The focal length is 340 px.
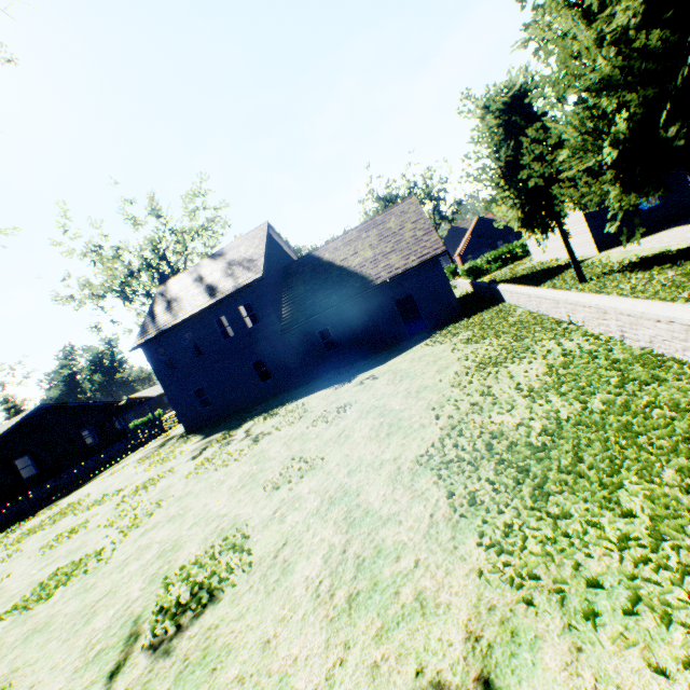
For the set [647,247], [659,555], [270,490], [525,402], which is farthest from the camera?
[647,247]

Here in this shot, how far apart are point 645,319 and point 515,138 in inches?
352

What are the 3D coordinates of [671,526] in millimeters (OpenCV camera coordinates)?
(2679, 1492, 2834)

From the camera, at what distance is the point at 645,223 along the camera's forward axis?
16234 millimetres

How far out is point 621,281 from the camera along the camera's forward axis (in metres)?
10.2

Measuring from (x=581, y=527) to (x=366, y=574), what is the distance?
228 cm

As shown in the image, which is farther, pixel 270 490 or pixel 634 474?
pixel 270 490

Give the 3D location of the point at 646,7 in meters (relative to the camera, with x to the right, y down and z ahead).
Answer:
(4.38, -4.92, 5.02)

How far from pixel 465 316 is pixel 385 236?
7.77 meters

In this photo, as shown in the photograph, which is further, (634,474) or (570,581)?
(634,474)

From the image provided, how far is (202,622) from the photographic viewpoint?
4.42m

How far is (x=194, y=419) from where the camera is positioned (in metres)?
24.1

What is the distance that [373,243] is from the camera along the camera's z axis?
861 inches

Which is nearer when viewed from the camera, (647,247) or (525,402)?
(525,402)

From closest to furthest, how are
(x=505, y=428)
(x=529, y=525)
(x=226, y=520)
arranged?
(x=529, y=525)
(x=505, y=428)
(x=226, y=520)

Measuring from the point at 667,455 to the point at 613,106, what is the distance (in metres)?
6.44

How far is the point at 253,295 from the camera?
21.3m

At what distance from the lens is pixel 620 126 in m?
5.52

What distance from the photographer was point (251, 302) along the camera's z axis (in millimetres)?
21438

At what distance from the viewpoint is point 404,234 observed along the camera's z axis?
20766 millimetres

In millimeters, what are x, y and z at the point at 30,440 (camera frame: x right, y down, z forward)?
(-23798, 7225, 26125)

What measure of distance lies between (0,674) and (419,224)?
71.9ft

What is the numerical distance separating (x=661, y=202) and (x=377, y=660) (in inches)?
845
